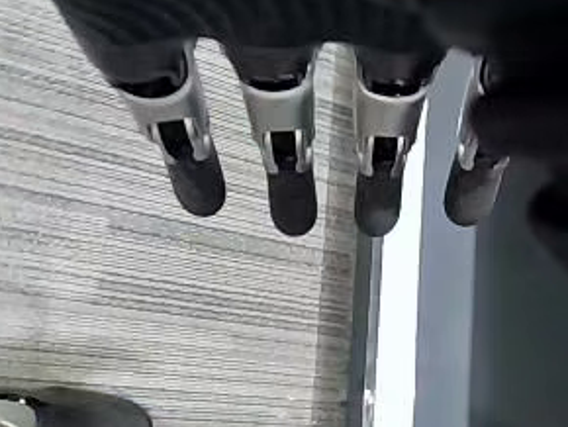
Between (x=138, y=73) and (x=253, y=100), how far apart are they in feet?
0.12

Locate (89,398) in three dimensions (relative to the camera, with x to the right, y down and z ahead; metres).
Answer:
(-0.161, 0.154, 0.507)

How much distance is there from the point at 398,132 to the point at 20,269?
443mm

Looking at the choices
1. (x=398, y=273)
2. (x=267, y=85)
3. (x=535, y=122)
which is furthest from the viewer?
(x=398, y=273)

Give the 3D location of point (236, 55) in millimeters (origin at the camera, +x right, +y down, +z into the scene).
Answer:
(-8, -28, 116)

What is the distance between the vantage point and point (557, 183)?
0.215 ft

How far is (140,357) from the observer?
532mm

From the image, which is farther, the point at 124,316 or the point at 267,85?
the point at 124,316

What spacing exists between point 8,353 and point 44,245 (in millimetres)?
91

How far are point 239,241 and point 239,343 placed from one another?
0.309 feet

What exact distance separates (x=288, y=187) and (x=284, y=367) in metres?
0.42

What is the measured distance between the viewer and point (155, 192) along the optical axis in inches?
21.98

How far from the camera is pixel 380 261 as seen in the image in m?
0.49

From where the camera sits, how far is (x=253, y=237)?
57.6 cm

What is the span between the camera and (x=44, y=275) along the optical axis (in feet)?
1.71

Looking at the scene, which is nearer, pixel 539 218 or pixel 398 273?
pixel 539 218

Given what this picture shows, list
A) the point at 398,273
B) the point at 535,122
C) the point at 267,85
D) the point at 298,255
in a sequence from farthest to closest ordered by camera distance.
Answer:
the point at 298,255 > the point at 398,273 > the point at 267,85 > the point at 535,122

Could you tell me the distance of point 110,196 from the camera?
54.6 centimetres

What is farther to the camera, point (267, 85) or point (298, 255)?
point (298, 255)

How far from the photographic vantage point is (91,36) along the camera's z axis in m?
0.10

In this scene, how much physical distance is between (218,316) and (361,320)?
13.1cm

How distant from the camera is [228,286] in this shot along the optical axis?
563mm

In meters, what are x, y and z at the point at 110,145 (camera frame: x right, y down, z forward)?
(-0.147, -0.055, 0.554)
